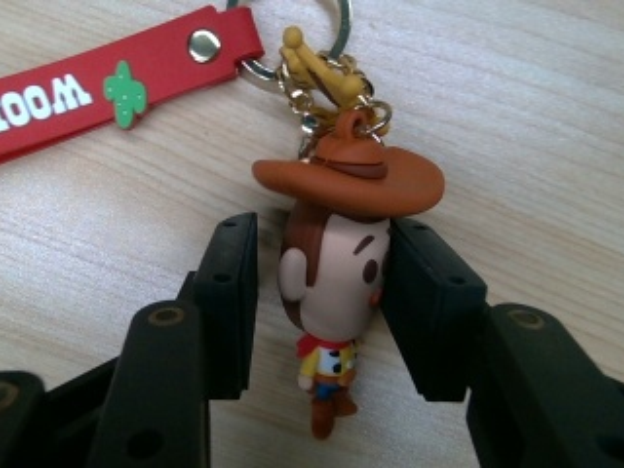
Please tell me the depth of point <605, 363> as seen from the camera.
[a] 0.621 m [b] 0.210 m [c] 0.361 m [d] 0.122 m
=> [d] 0.122 m
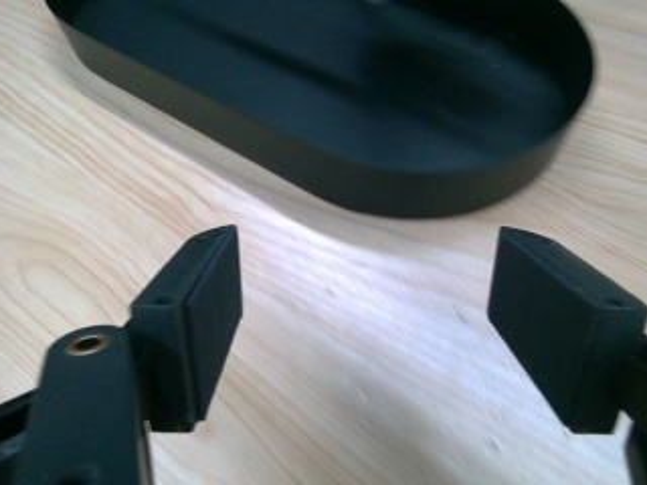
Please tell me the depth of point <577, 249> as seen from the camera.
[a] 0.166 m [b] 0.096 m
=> [a] 0.166 m
